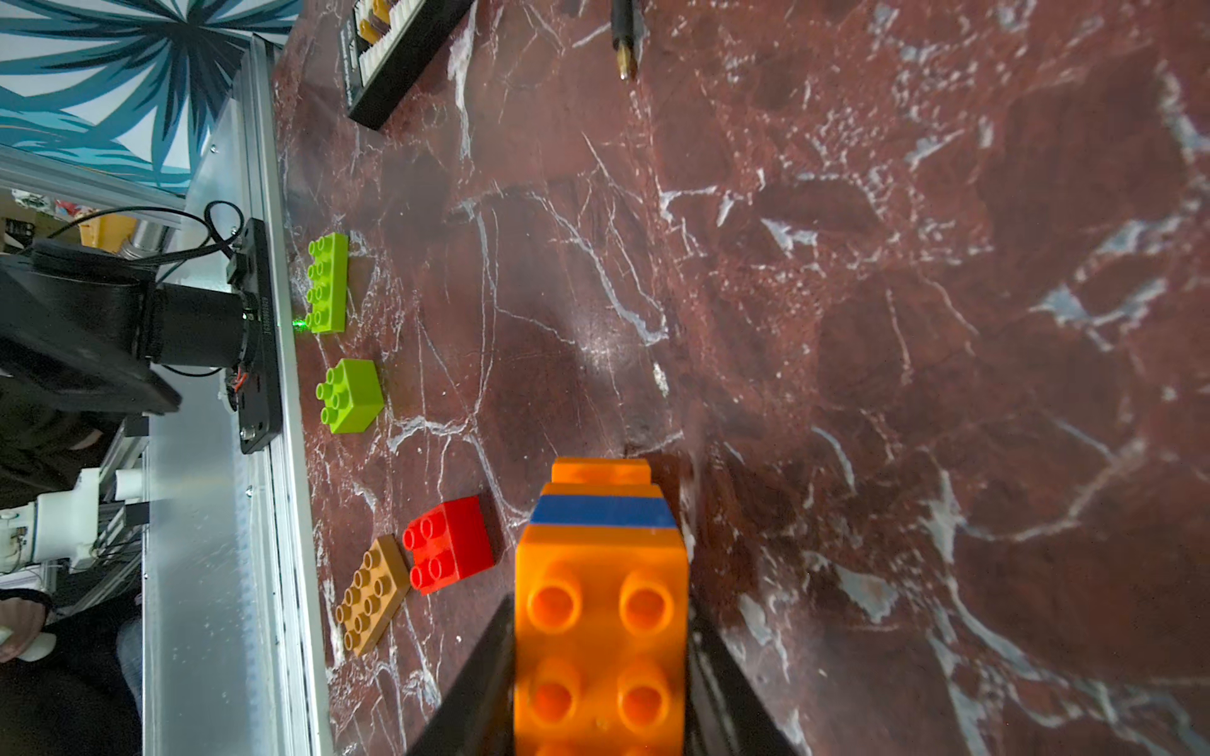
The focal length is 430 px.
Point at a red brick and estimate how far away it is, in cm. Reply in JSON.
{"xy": [448, 543], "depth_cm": 18.6}
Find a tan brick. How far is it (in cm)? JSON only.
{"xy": [370, 594], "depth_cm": 24.0}
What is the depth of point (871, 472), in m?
0.110
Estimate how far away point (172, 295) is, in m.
0.329
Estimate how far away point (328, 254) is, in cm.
29.5
